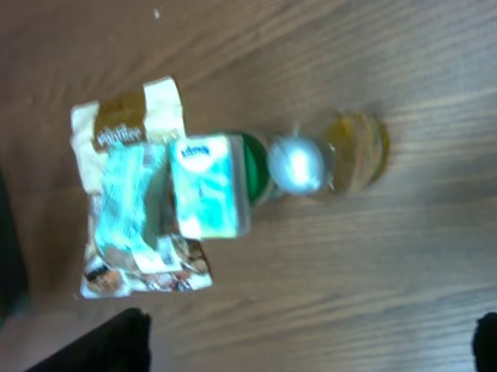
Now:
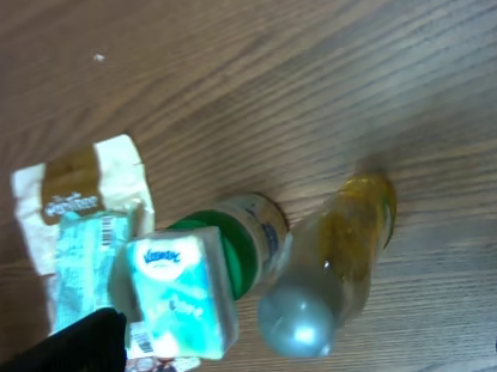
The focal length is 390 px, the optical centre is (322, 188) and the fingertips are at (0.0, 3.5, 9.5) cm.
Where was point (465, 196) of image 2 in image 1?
[446, 140]
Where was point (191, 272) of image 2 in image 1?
[218, 164]
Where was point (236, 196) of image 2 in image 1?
[258, 131]
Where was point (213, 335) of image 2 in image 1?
[230, 217]
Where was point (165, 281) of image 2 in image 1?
[197, 172]
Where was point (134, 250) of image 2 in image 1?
[175, 147]
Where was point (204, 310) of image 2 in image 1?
[225, 195]
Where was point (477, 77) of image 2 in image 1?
[462, 40]
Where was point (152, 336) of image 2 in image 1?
[181, 219]
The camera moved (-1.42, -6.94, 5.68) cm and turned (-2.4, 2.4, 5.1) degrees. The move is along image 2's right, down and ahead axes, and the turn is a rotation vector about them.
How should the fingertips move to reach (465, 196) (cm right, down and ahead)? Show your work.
In image 1: (446, 140)
Lens distortion: small
Without the rotation = (446, 140) rotated by (2.4, -2.4, -5.1) degrees = (424, 114)
Parallax in y = 114 − 196 = -82 px
Pixels from centre = 114 − 188 = -74 px
Depth = (focal length × move down − pixels from centre × move ahead) / parallax = (390 × (-6.94) − (-74) × 5.68) / (-82) = (-2706.6 − (-420.32)) / (-82) = -2286.28 / (-82) = 27.9 cm
Right of the camera = (x − centre x) × depth / focal length = (465 − 322) × 27.9 / 390 = 10.2 cm
Down from the camera = (y − centre y) × depth / focal length = (196 − 188) × 27.9 / 390 = 0.6 cm
Offset = (right, down, depth) − fingertips = (10.2, 0.6, 27.9) − (0.0, 3.5, 9.5) = (10.2, -2.9, 18.4) cm
If I closed now, would that point be between the fingertips? no
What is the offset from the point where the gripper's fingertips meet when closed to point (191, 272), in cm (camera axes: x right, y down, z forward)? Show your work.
In image 1: (218, 164)
Lens distortion: small
Without the rotation = (218, 164) rotated by (2.4, -2.4, -5.1) degrees = (197, 157)
Parallax in y = 157 − 272 = -115 px
Pixels from centre = 157 − 188 = -31 px
Depth = (focal length × move down − pixels from centre × move ahead) / parallax = (390 × (-6.94) − (-31) × 5.68) / (-115) = (-2706.6 − (-176.08)) / (-115) = -2530.52 / (-115) = 22.0 cm
Right of the camera = (x − centre x) × depth / focal length = (191 − 322) × 22.0 / 390 = -7.4 cm
Down from the camera = (y − centre y) × depth / focal length = (272 − 188) × 22.0 / 390 = 4.7 cm
Offset = (right, down, depth) − fingertips = (-7.4, 4.7, 22.0) − (0.0, 3.5, 9.5) = (-7.4, 1.2, 12.5) cm
If I closed now, would that point be between the fingertips? no
